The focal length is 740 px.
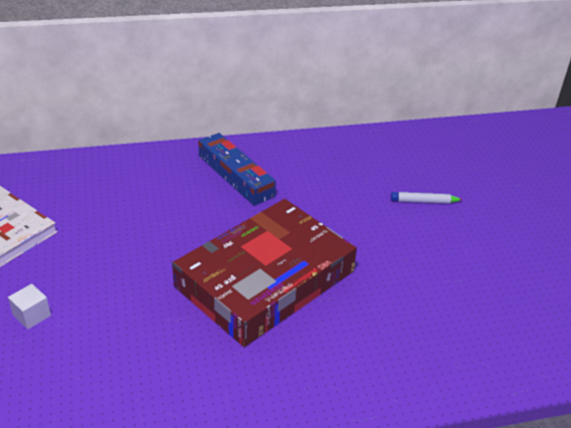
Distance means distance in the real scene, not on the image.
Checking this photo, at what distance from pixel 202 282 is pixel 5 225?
337 mm

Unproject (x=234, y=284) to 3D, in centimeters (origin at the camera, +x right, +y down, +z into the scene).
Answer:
(-6.8, 9.6, 100.2)

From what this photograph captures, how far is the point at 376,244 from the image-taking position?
115.2cm

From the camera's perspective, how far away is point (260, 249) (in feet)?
3.471

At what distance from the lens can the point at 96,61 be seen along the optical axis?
1.430 metres

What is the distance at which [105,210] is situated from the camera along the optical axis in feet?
3.897

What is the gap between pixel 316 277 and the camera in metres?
1.028

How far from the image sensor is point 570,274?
111.8 centimetres

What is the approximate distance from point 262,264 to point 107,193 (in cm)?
33.6

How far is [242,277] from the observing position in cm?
101.3

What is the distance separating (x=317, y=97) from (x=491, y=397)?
83.5 cm

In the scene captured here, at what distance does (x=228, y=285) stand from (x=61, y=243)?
0.292 metres

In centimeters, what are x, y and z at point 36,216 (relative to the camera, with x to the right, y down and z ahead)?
(-37.8, 0.4, 114.0)

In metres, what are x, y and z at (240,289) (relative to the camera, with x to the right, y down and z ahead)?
(-0.060, 0.102, 0.995)

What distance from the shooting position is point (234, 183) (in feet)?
4.056

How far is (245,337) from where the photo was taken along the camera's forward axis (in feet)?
3.186

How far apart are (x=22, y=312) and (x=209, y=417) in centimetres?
28.6
